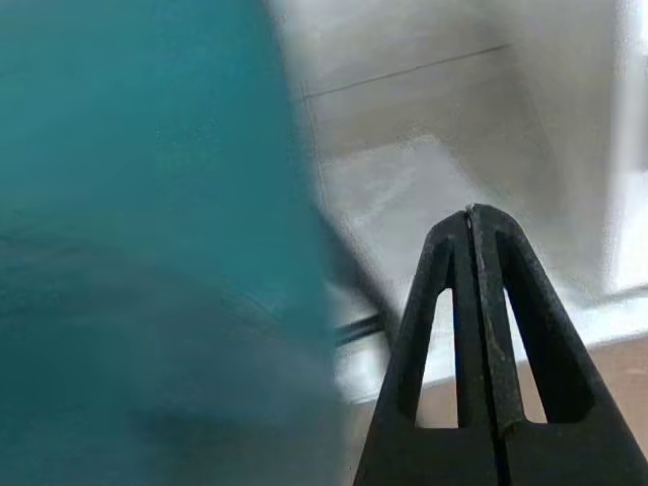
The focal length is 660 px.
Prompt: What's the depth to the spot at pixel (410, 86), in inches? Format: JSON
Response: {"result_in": 47}

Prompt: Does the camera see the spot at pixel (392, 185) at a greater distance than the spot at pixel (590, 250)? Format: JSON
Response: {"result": true}

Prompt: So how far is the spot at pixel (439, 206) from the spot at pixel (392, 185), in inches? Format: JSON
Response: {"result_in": 4}

